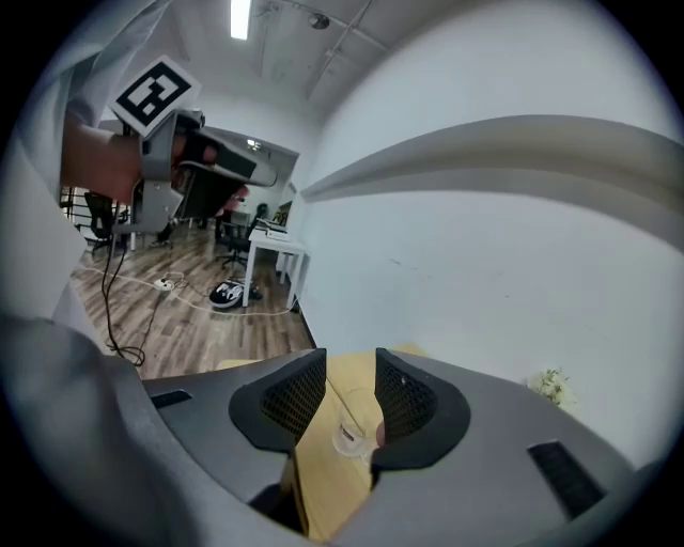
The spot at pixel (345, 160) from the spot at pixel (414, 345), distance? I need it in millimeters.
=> Around 1126 mm
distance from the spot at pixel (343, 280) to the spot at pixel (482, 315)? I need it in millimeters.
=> Around 797 mm
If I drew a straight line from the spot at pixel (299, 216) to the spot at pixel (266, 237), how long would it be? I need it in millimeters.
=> Around 944 mm
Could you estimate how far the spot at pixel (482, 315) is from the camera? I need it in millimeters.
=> Around 368 mm
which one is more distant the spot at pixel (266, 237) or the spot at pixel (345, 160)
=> The spot at pixel (266, 237)
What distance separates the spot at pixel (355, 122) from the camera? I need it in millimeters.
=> Around 928 mm
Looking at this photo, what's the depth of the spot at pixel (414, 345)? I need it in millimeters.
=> Around 526 mm
